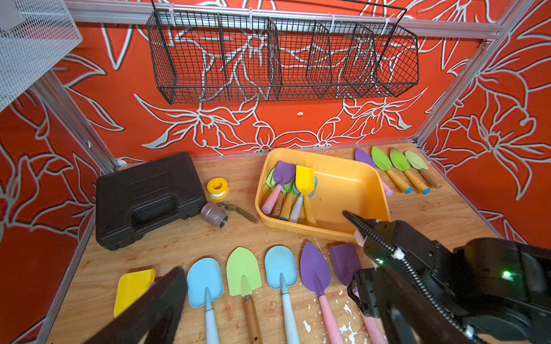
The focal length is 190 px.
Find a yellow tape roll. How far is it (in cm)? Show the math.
Position in the image: (217, 187)
Opposite edges: (215, 177), (220, 198)
Size in the image = sqrt((220 - 215)^2 + (198 - 177)^2) = 22 px
Real size: about 6.2 cm
Depth = focal length * real size / size in the image = 190 * 6.2 / 22 = 53.5 cm
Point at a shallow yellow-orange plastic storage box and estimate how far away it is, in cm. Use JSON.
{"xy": [343, 190], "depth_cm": 63.1}
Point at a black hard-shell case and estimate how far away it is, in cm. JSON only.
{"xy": [149, 196], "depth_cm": 48.0}
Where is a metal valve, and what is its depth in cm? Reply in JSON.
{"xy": [213, 211], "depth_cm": 49.6}
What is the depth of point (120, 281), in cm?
40.3
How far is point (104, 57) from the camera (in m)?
0.43
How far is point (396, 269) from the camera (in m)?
0.26
